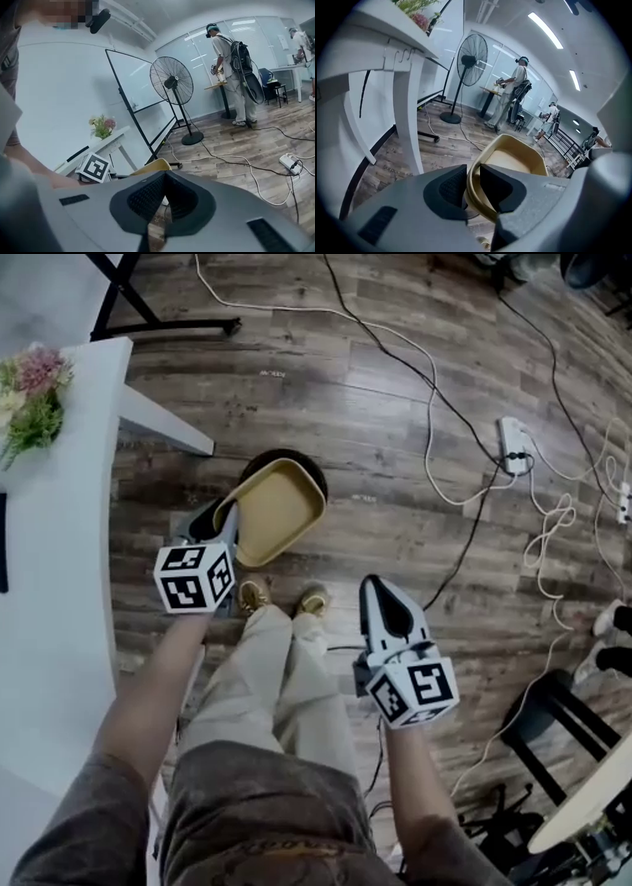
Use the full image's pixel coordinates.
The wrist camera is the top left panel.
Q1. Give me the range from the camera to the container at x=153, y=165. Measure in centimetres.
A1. About 31.7 cm

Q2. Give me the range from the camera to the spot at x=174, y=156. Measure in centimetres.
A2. About 130.1 cm

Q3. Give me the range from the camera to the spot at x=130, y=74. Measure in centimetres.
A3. About 110.8 cm

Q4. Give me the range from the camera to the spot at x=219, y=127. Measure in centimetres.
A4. About 138.7 cm

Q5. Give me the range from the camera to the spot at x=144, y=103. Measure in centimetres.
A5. About 121.3 cm

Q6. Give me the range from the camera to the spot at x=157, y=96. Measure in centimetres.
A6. About 157.7 cm

